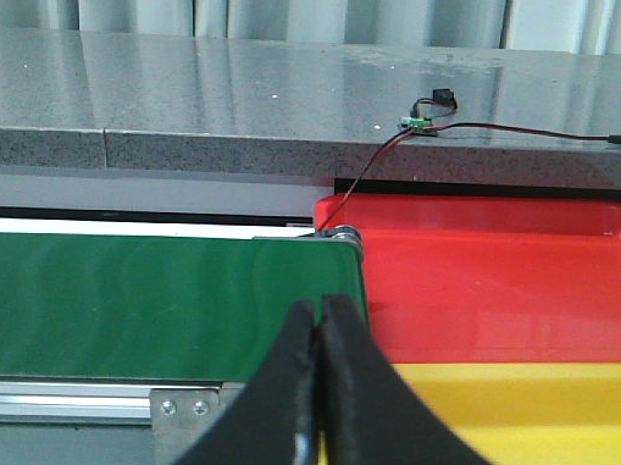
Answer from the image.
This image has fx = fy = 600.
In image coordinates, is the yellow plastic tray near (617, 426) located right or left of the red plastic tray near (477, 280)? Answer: right
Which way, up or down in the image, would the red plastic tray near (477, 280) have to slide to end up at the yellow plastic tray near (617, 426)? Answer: down
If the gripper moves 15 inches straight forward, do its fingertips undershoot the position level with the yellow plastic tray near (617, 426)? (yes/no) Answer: no
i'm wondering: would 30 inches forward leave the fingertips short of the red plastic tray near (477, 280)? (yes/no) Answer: no
